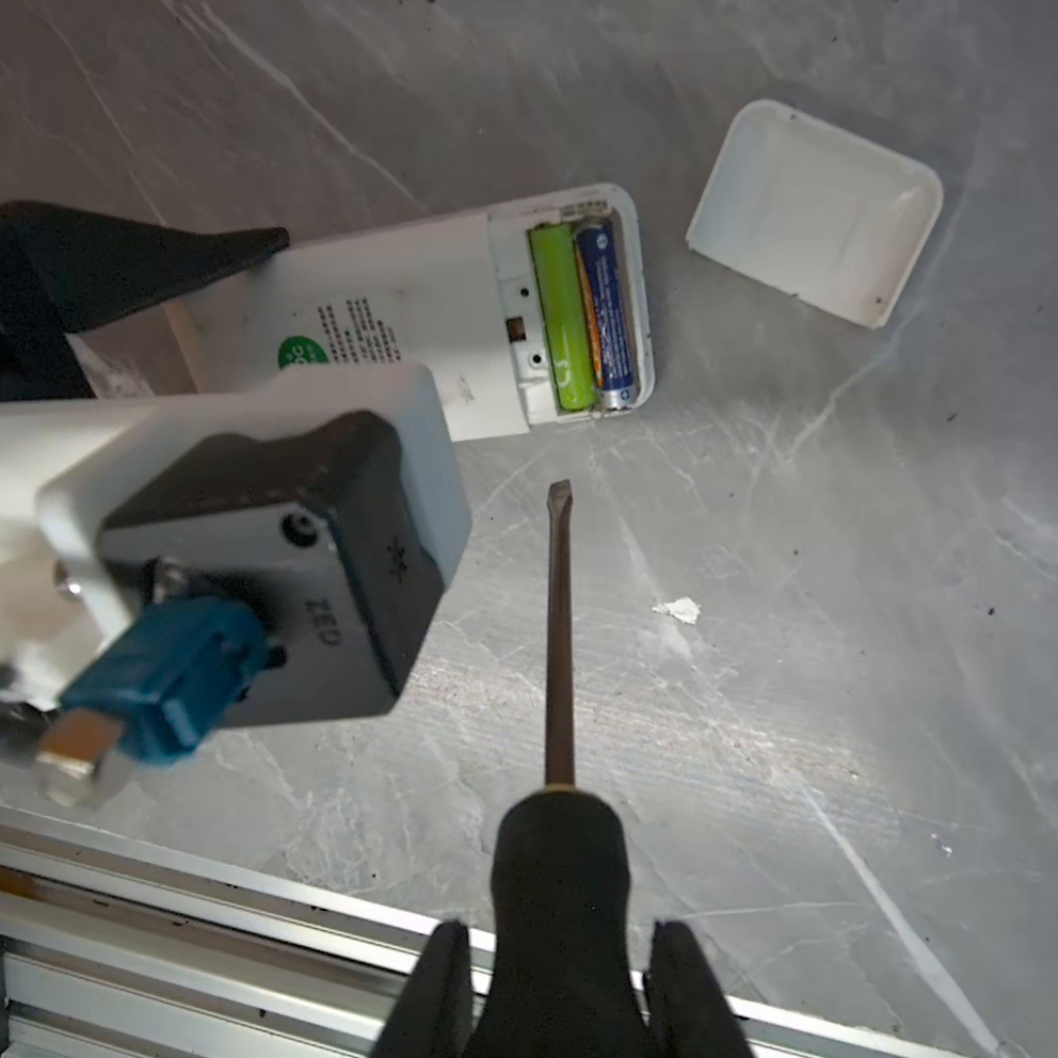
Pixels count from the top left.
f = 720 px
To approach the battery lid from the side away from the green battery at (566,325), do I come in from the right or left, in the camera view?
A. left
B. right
B

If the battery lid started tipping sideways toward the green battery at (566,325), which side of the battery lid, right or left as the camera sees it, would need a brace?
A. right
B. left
B

